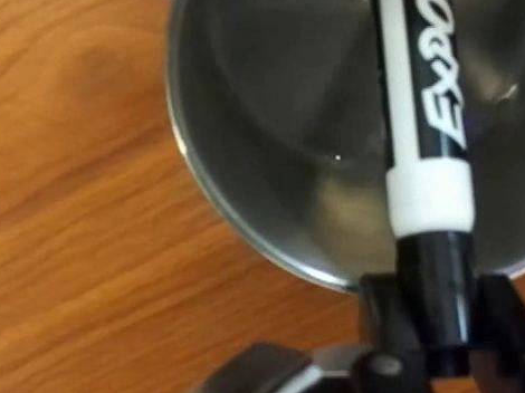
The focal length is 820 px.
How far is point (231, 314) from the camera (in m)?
0.24
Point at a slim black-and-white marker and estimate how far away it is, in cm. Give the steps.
Pixel: (446, 217)
Opposite edges: (383, 95), (460, 88)
Apparent span = sqrt((460 - 383)^2 + (95 - 88)^2) = 77 px
Real span: about 1.4 cm
Distance = focal length * real span / apparent span = 820 * 1.4 / 77 = 14.9 cm
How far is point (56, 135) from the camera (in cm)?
21.6
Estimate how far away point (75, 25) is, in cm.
20.6
